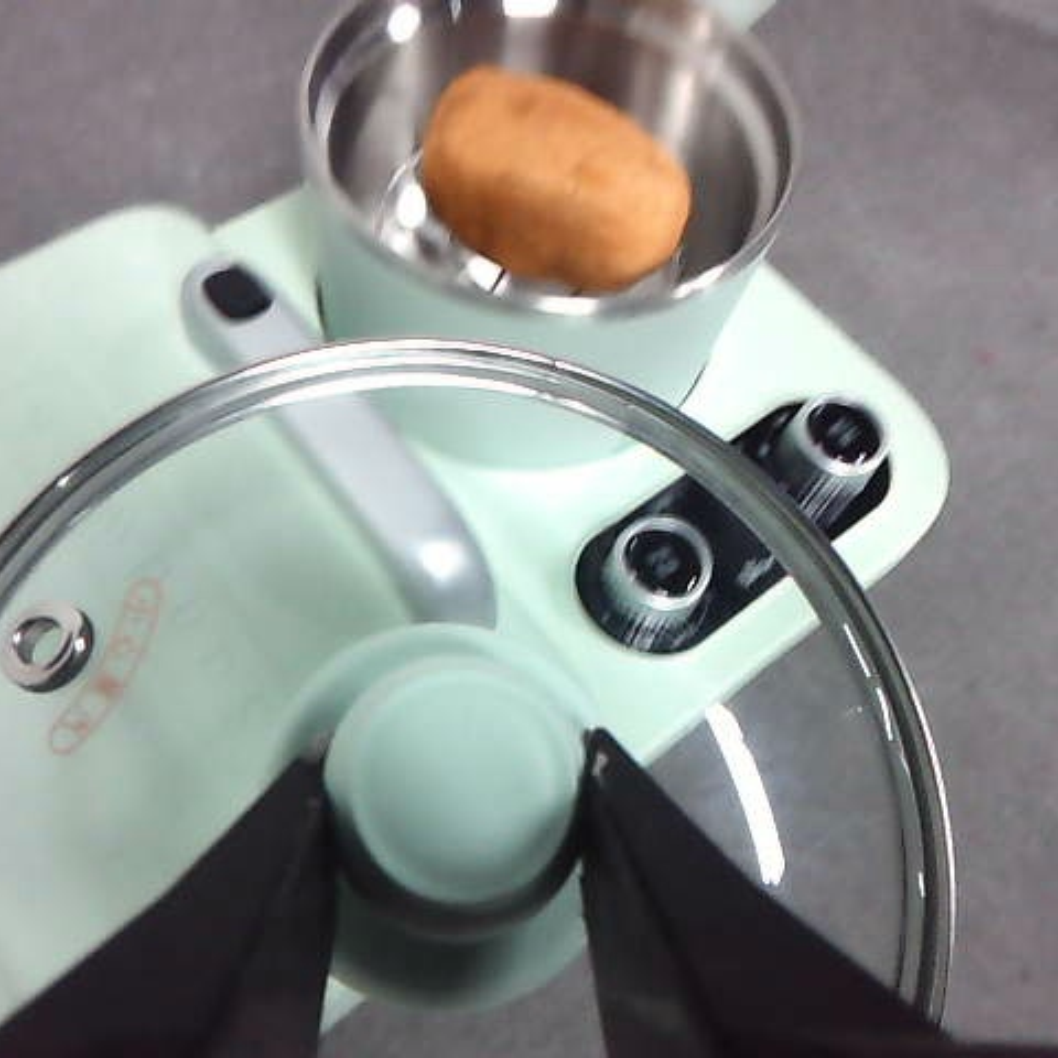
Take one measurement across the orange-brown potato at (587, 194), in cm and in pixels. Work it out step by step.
Real size ≈ 8.8 cm
Opposite edges: (423, 143), (684, 225)
Size in pixels = √((684 - 423)² + (225 - 143)²) = 274 px
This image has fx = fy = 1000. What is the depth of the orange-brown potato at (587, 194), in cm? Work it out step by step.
Depth = focal length · real size / size in pixels = 1000 · 8.8 / 274 = 32.1 cm
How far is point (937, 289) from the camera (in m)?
0.48
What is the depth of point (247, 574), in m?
0.29
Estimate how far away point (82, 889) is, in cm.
25.4
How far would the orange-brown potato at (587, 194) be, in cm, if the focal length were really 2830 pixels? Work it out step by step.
Depth = focal length · real size / size in pixels = 2830 · 8.8 / 274 = 90.9 cm
